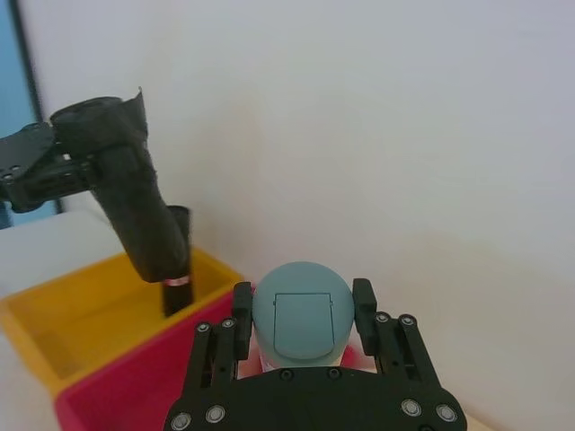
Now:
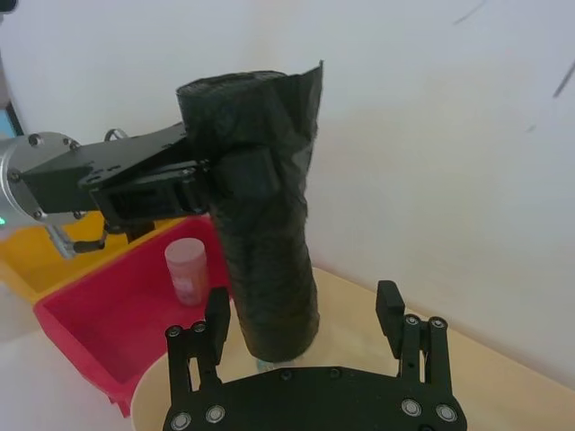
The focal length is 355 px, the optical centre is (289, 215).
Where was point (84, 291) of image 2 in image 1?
[112, 380]
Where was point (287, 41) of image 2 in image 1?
[403, 117]
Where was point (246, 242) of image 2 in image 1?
moved
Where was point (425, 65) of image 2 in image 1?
out of view
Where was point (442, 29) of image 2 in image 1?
out of view
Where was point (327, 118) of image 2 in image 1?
[442, 208]
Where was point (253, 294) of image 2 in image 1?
moved
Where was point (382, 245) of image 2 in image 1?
[492, 366]
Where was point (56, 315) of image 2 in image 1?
[75, 412]
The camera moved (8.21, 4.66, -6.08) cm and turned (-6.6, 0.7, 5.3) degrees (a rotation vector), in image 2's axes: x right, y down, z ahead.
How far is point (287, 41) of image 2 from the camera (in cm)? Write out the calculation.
Same point in image 1: (403, 117)
Lens distortion: small
With the camera's turn undone = (403, 117) rotated by (6.6, -0.7, -5.3) degrees = (391, 61)
Shift in x = 391 - 287 = 104 px
Pixels from centre = 391 - 289 = 102 px
Depth = (focal length × move right - pixels from centre × move ahead) / shift = (355 × 8.21 - 102 × (-6.08)) / 104 = (2914.55 - (-620.16)) / 104 = 3534.71 / 104 = 34.0 cm
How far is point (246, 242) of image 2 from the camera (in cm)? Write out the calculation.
Same point in image 1: it moved, so can't triangulate
Depth ≈ 15.9 cm
